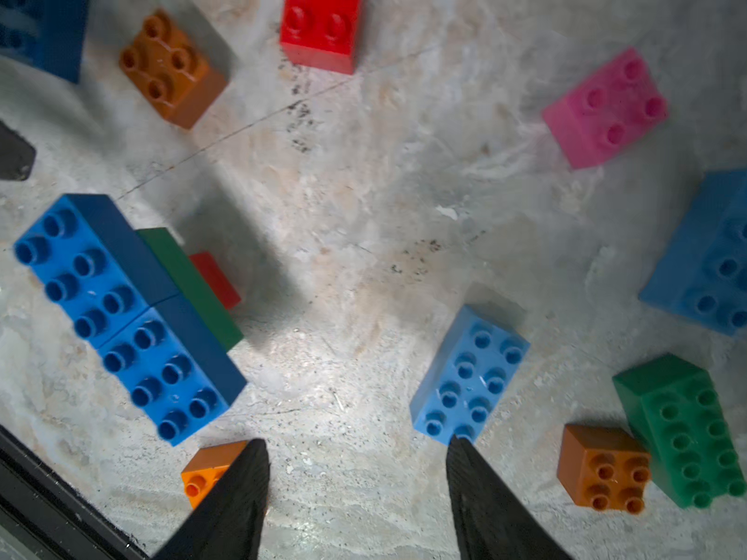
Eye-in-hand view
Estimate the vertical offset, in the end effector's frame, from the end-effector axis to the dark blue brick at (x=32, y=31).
11.7 centimeters up.
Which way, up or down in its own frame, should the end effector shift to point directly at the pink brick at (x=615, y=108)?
Up.
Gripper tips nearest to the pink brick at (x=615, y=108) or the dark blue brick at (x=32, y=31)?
The pink brick.
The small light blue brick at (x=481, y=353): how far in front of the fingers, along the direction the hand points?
6.0 centimeters.
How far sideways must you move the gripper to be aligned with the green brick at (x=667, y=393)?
15.2 centimeters right.
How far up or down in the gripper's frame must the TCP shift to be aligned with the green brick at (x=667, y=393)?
2.6 centimeters down.
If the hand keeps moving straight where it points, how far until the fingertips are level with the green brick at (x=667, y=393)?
5.0 centimeters.
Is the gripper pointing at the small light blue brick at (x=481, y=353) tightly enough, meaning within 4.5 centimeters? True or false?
False.
